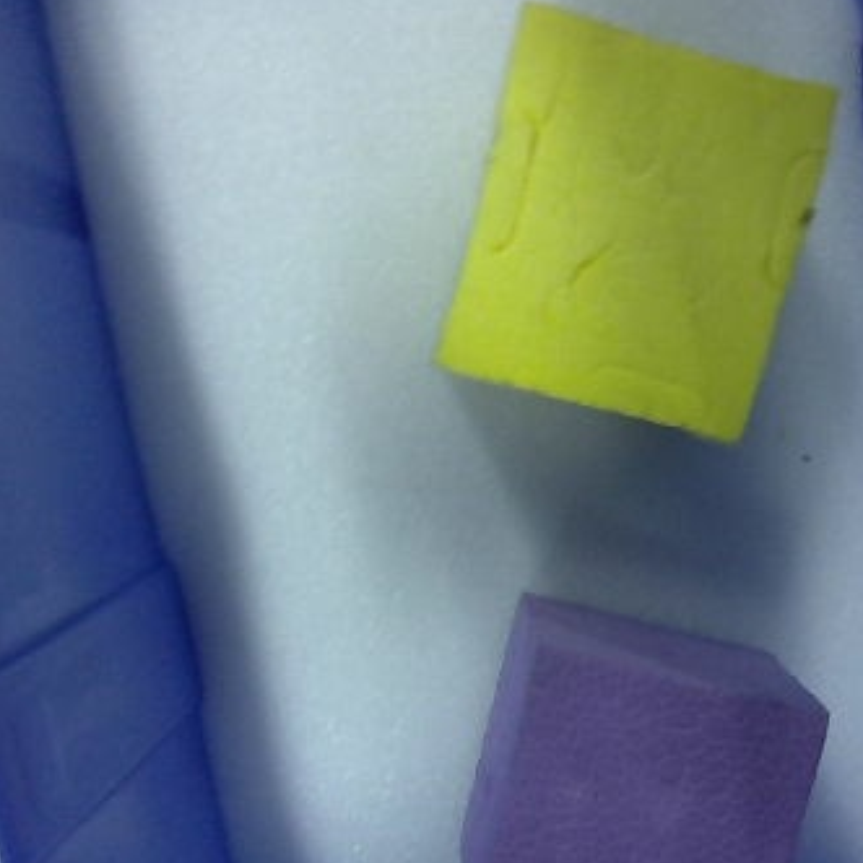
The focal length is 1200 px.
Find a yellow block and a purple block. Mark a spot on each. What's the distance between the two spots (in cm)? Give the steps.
Yellow block: pixel (640, 222), depth ~ 21.0 cm
Purple block: pixel (640, 830), depth ~ 22.8 cm
Offset across the image ~ 11.0 cm
Depth offset = 22.8 - 21.0 = 1.8 cm
Straight-line distance = sqrt(offset across the image**2 + depth offset**2) = sqrt(11.0**2 + 1.8**2) = 11.1 cm
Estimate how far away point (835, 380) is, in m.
0.28
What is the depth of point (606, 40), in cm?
20.5
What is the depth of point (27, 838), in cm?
19.4
